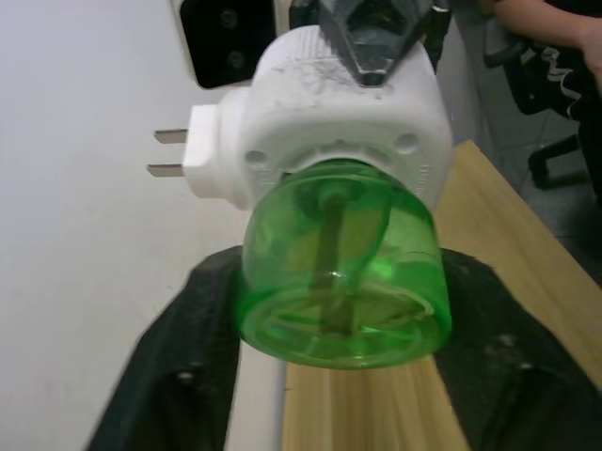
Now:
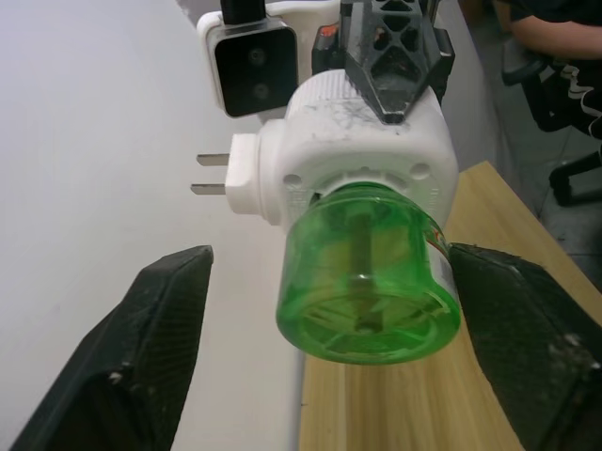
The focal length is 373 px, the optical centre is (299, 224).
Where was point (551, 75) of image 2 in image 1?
[532, 57]
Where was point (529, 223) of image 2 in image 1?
[514, 203]
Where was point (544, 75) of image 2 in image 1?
[525, 57]
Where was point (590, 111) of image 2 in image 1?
[569, 93]
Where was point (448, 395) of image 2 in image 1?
[434, 377]
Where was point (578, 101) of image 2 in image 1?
[557, 83]
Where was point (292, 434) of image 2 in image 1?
[276, 421]
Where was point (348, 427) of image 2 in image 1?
[334, 412]
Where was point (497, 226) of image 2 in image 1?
[482, 207]
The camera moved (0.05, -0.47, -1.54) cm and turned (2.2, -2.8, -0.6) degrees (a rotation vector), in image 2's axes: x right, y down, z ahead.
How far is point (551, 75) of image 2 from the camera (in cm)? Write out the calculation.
In image 1: (532, 57)
Lens distortion: small
With the camera's turn undone = (532, 57) rotated by (-2.2, 2.8, 0.6) degrees = (556, 71)
Parallax in x = 556 - 551 = 5 px, too small to triangulate
Depth ≈ 90.1 cm
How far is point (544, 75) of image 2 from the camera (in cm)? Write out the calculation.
In image 1: (525, 57)
Lens distortion: small
With the camera's turn undone = (525, 57) rotated by (-2.2, 2.8, 0.6) degrees = (548, 71)
Parallax in x = 548 - 544 = 4 px, too small to triangulate
Depth ≈ 91.7 cm
